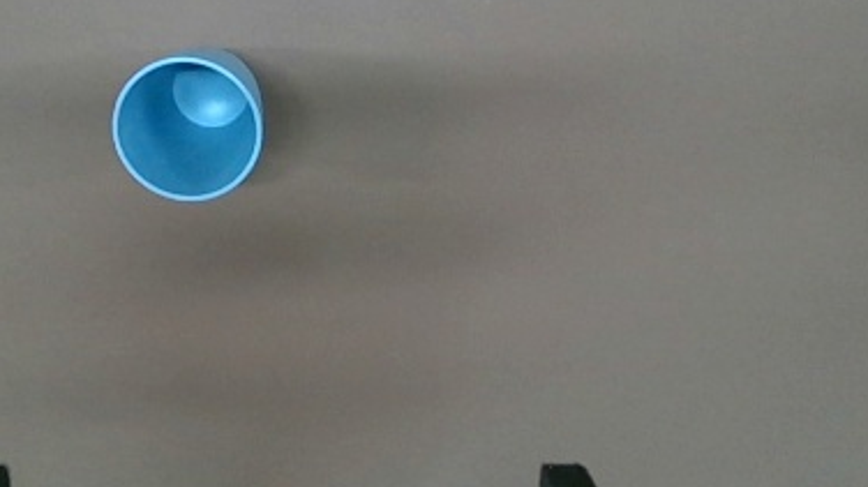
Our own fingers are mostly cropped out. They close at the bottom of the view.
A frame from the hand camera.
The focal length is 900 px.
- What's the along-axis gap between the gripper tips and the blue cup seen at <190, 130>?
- Roughly 403 mm.
